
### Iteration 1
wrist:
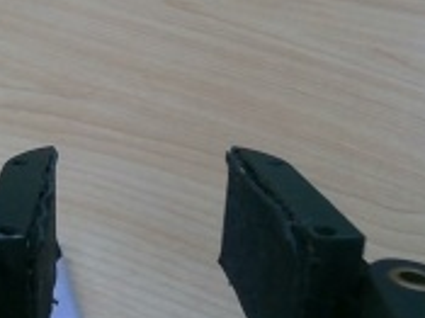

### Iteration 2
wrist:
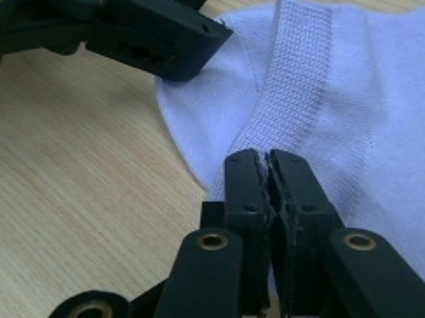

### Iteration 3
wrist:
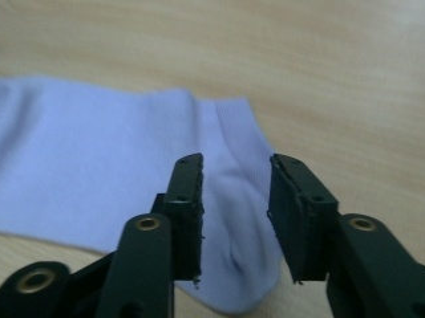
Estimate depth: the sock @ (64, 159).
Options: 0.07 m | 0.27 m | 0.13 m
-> 0.13 m
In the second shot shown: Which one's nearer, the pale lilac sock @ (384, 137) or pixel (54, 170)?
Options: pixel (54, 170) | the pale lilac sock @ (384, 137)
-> the pale lilac sock @ (384, 137)
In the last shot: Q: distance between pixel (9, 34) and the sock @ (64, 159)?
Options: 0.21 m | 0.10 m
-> 0.10 m
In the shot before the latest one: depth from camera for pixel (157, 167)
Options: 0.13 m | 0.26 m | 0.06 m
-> 0.13 m
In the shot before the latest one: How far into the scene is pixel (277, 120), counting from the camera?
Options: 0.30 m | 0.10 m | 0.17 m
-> 0.10 m
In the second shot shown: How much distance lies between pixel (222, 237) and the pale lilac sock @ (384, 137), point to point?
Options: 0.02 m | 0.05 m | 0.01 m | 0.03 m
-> 0.05 m
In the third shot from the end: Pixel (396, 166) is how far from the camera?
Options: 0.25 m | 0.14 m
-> 0.25 m
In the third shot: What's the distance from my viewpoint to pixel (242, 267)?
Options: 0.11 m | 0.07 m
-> 0.11 m
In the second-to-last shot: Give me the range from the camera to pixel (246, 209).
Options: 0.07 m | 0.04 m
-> 0.07 m
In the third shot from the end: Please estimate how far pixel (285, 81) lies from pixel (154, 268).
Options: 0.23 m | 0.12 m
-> 0.12 m
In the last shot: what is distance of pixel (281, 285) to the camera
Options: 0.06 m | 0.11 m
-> 0.11 m
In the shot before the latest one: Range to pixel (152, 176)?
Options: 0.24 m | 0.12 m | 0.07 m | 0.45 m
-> 0.12 m
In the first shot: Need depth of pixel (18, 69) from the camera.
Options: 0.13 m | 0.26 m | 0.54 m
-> 0.26 m
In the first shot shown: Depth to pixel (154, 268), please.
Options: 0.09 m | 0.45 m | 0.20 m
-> 0.20 m
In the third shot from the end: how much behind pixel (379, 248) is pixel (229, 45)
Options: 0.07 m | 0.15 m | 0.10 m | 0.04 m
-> 0.07 m
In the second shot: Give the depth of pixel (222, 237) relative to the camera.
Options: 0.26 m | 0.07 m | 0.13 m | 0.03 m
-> 0.07 m
